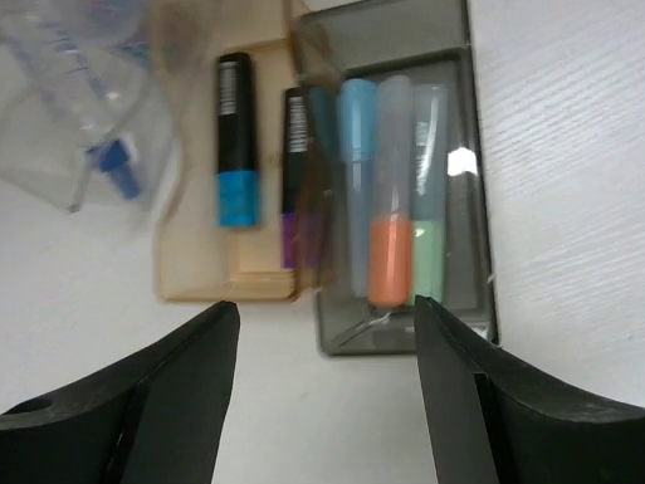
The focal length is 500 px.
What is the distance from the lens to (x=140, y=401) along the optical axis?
0.080m

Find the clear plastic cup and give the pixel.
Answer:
[83, 78]

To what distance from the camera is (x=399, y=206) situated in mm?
258

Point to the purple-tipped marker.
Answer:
[296,182]

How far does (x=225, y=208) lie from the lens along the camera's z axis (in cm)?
29.9

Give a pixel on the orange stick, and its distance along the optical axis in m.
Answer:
(389,254), 0.247 m

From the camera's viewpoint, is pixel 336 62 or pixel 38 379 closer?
pixel 336 62

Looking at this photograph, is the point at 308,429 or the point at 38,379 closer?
the point at 308,429

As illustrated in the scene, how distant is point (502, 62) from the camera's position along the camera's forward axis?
25.9 centimetres

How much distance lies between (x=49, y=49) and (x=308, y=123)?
16.7 centimetres

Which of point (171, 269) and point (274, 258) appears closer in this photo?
point (171, 269)

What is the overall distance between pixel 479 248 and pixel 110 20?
0.246 m

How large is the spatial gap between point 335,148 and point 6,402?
1.077ft

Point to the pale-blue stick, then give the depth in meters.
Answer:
(357,128), 0.260 meters

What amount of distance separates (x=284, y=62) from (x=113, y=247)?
0.173m

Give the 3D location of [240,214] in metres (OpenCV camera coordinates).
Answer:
(-0.048, -0.016, 0.294)

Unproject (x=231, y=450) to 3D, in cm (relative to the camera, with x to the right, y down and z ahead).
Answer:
(-5.7, 13.3, 31.7)

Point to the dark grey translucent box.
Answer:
(467, 254)

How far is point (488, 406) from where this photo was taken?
0.074 metres

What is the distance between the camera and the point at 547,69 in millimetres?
251

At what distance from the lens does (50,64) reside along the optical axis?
0.952 ft

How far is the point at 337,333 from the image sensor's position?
24.0 cm

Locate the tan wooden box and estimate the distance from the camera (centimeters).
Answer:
(210, 262), 32.2 centimeters
